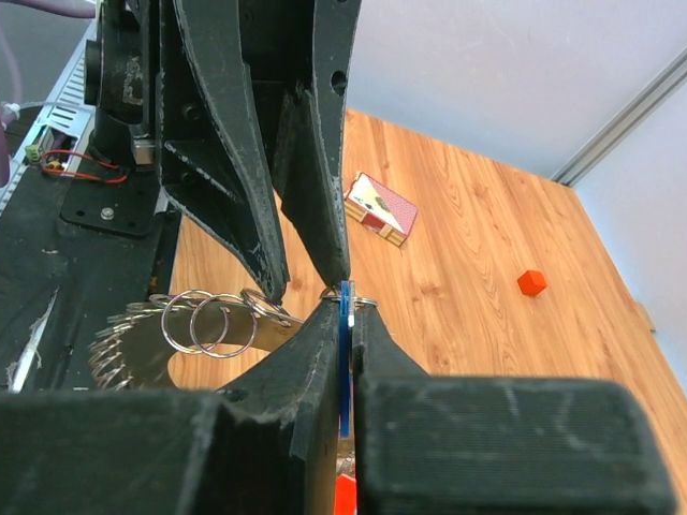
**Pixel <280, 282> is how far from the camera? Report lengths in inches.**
6.5 inches

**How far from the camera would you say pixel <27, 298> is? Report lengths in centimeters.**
34.4 centimeters

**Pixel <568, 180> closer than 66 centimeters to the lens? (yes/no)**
no

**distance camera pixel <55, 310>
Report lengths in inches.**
13.7 inches

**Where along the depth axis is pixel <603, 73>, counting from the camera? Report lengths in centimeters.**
75.2 centimeters

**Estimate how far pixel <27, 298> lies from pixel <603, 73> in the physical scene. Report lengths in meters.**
0.857 meters

